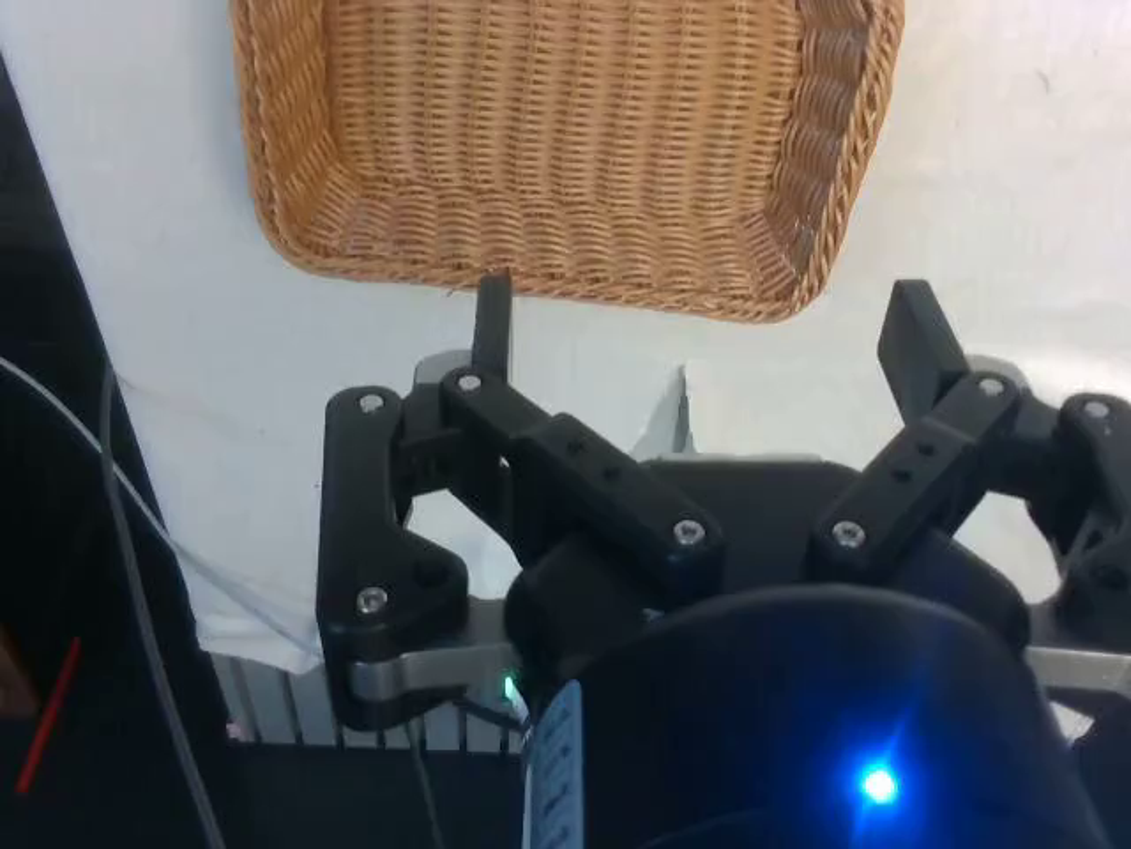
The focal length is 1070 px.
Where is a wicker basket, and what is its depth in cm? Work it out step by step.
Position in the image: (661, 154)
Opposite edges: (250, 160), (866, 160)
Size in the image = 866 - 250 = 616 px
Real size ≈ 29.8 cm
Distance from the camera = focal length · real size / size in the image = 1070 · 29.8 / 616 = 51.8 cm
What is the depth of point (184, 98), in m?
0.57
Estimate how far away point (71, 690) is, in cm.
115.1
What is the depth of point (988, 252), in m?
0.62
